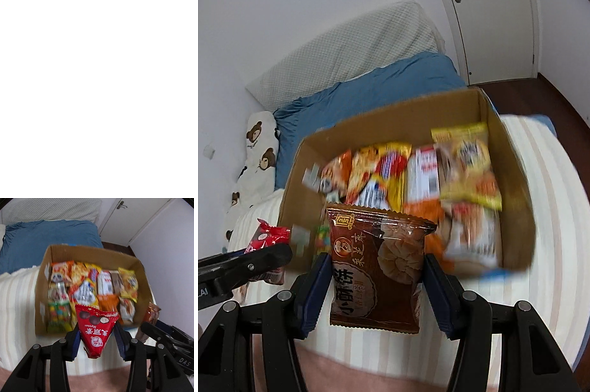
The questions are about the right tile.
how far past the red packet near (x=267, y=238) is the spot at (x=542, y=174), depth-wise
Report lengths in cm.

about 10.5 centimeters

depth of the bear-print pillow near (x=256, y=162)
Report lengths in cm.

about 104.0 centimeters

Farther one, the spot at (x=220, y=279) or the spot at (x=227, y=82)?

the spot at (x=227, y=82)

